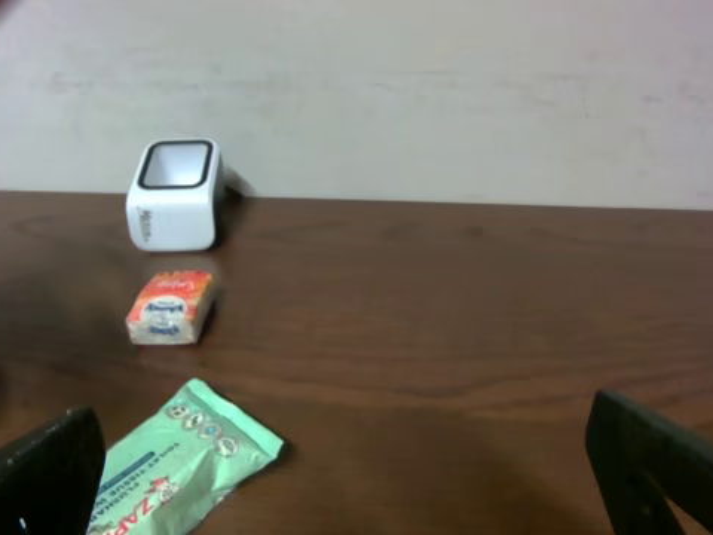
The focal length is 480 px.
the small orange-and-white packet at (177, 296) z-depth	0.366m
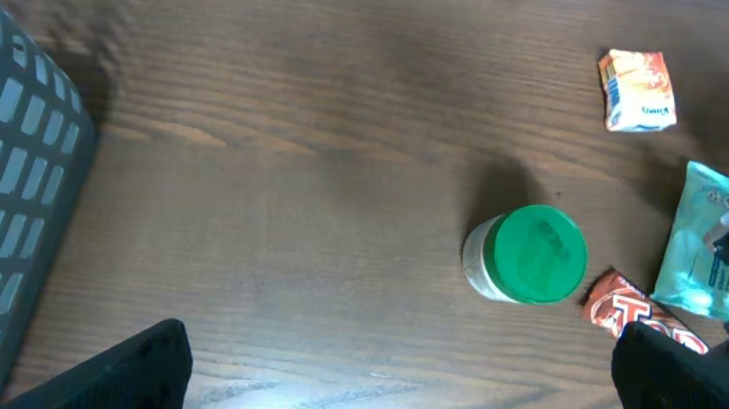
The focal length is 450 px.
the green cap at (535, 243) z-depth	0.294m
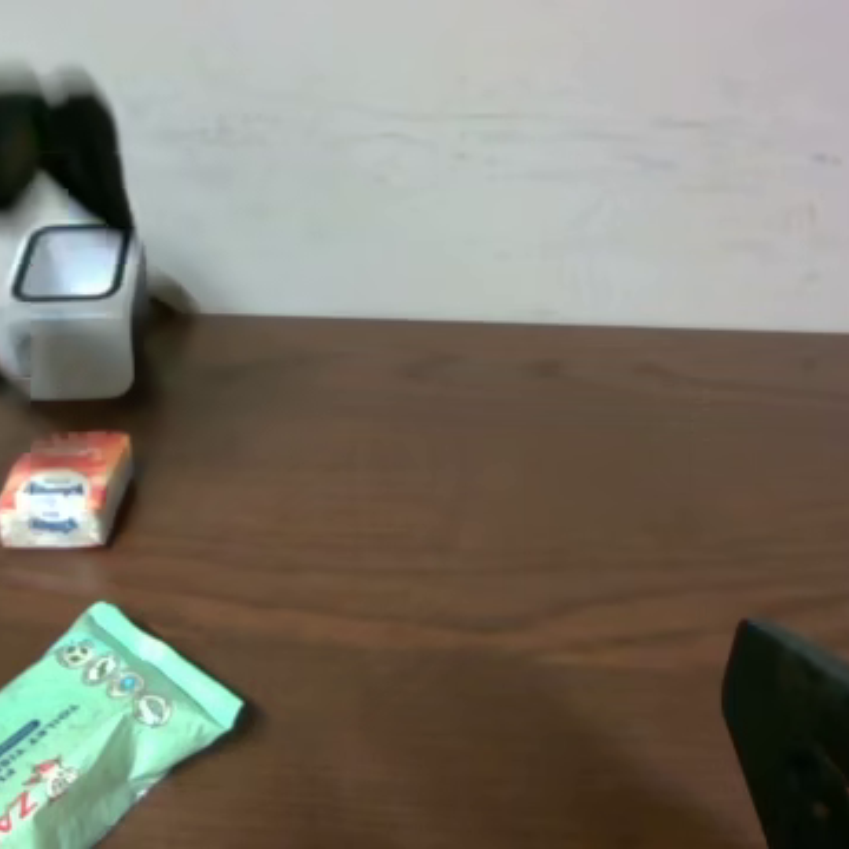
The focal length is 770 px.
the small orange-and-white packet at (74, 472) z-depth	0.365m
